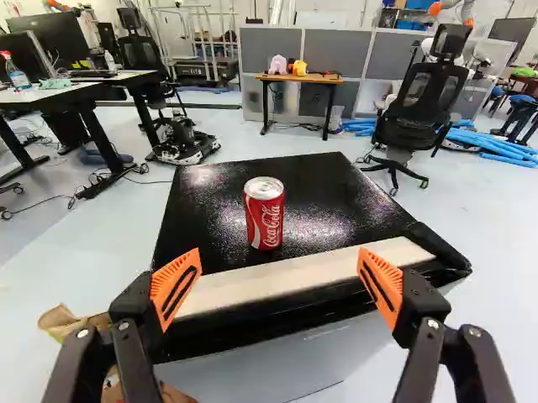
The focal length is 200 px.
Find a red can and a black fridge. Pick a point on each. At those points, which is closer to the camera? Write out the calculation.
Red can: pixel (265, 220), depth: about 27.7 cm
Black fridge: pixel (328, 206), depth: about 41.0 cm
Comparison: 27.7 < 41.0
Closer: red can
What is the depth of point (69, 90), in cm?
117.3
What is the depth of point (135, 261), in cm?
122.0
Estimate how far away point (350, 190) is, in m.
0.454
